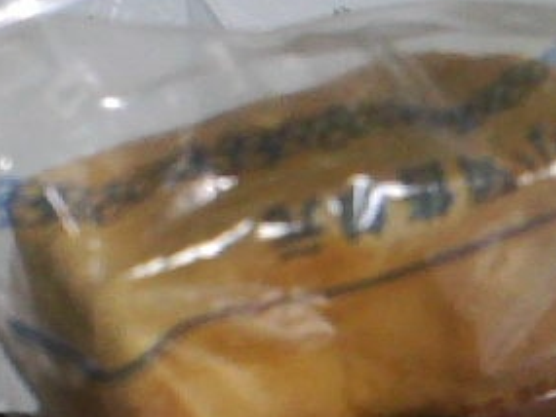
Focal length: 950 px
- The spot at pixel x=2, y=400 — depth? Measure in centimeters. Number only.
= 26.4
- What's the distance from my viewpoint to the spot at pixel x=157, y=244? Measure in centimeters. Number only.
= 9.9
- is the spot at pixel x=340, y=26 more distant from the lens than the spot at pixel x=65, y=394
= yes
